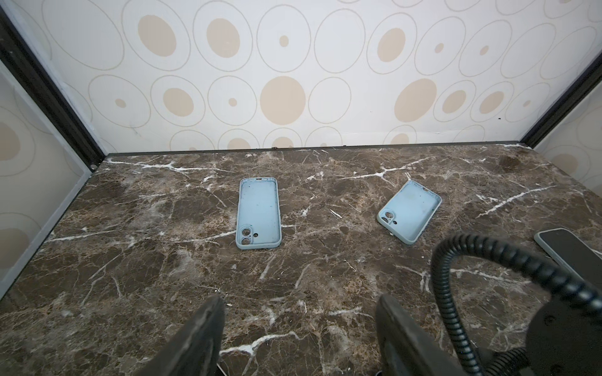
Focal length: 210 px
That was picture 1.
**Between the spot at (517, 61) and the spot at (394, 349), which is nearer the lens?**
the spot at (394, 349)

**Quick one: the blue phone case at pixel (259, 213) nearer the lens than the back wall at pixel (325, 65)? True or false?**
true

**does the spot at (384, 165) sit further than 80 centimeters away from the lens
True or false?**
false

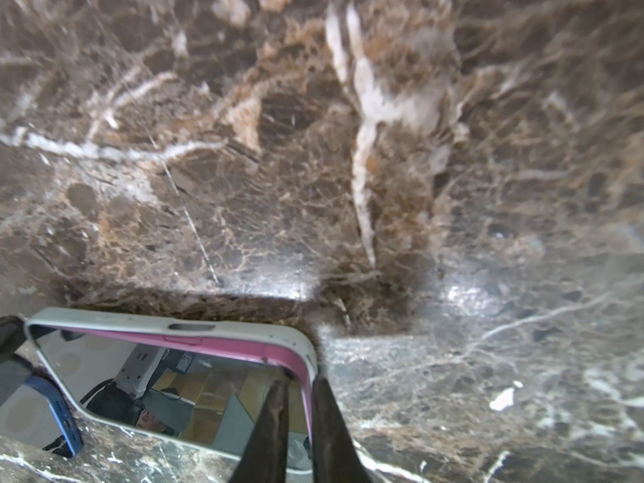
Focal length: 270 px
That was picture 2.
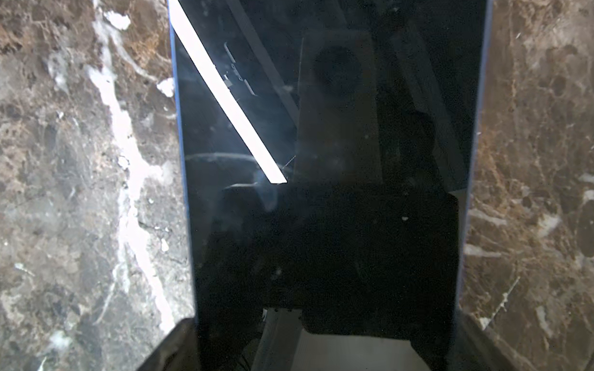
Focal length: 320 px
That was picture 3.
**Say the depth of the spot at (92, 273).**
approximately 16.4 centimeters

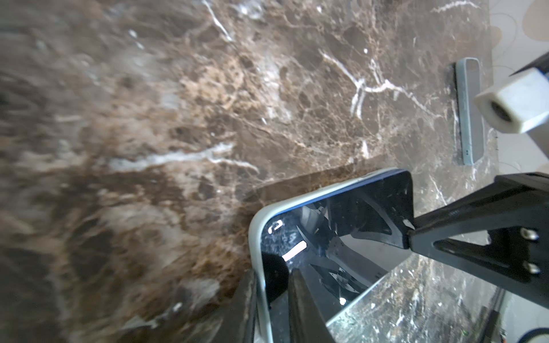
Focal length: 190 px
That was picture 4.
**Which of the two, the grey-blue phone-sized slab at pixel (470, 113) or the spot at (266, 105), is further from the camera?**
the grey-blue phone-sized slab at pixel (470, 113)

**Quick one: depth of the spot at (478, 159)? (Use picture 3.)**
approximately 16.0 centimeters

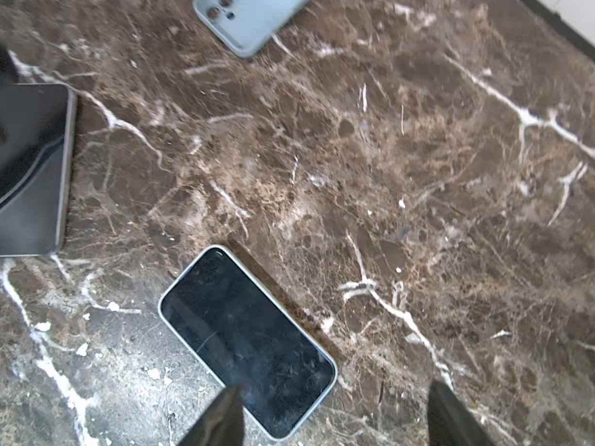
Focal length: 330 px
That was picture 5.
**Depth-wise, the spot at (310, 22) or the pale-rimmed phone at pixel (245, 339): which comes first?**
the pale-rimmed phone at pixel (245, 339)

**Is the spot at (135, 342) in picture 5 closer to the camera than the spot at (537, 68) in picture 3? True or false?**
false

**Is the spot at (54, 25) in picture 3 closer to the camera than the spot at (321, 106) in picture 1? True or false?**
true

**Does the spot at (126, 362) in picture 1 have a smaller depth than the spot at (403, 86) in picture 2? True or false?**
false

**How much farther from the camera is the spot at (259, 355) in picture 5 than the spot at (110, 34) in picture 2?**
19.5 centimeters

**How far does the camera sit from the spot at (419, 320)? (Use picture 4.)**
approximately 20.7 centimeters

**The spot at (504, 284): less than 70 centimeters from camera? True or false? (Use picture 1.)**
true

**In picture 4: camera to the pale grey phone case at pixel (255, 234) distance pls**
approximately 8.9 centimeters

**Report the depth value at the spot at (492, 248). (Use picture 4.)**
approximately 15.0 centimeters

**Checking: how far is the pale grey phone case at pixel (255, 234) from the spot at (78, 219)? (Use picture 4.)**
approximately 6.4 centimeters

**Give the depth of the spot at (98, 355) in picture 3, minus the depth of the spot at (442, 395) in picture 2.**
5.7 centimeters

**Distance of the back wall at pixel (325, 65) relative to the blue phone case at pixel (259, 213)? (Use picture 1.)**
approximately 32.0 centimeters

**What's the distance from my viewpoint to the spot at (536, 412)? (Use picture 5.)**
approximately 25.7 centimeters

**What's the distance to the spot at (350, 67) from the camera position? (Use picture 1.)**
approximately 45.6 centimeters

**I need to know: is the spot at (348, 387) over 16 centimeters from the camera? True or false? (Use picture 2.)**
false

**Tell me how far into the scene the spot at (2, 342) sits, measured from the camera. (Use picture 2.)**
approximately 12.5 centimeters

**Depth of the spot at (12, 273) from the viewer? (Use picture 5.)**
approximately 31.3 centimeters

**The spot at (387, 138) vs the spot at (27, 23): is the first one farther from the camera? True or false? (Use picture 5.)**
false

